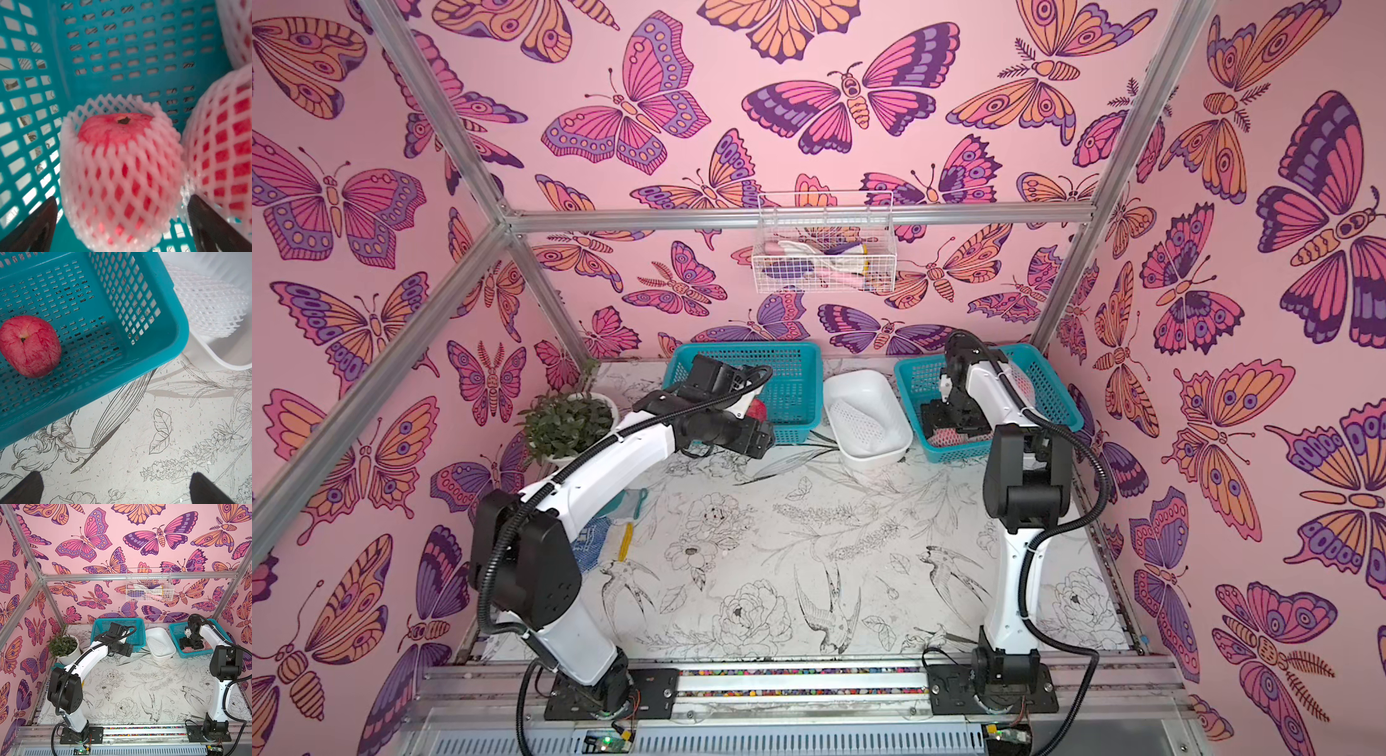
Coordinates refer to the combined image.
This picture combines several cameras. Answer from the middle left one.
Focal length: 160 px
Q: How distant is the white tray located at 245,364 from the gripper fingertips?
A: Approximately 22.3 cm.
